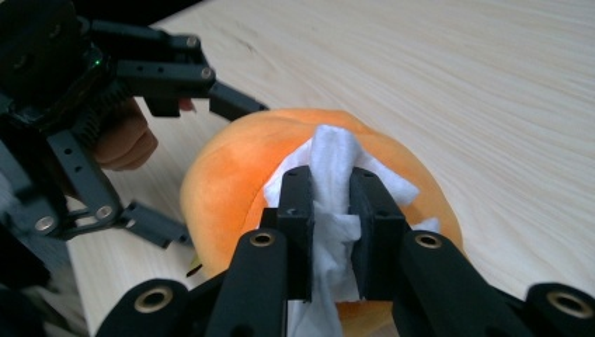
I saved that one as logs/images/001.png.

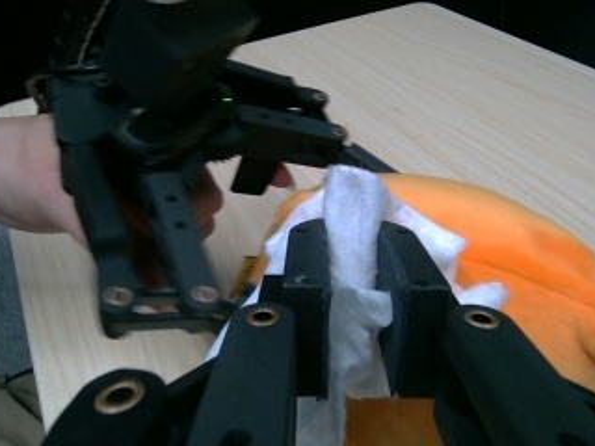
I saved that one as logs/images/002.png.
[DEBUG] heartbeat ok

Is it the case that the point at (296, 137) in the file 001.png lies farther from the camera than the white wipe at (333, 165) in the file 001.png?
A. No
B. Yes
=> B
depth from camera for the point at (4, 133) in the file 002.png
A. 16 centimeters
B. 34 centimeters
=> A
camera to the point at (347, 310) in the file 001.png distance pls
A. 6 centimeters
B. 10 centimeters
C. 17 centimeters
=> B
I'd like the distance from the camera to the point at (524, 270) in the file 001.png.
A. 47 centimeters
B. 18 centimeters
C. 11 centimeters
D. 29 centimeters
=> B
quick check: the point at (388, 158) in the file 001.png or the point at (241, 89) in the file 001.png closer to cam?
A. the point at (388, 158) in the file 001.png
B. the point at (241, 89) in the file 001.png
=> A
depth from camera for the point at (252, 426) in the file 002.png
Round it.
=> 5 centimeters
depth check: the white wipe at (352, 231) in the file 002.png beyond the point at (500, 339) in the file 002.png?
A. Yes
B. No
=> A
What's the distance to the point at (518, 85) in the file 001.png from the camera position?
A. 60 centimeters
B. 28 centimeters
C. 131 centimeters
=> B
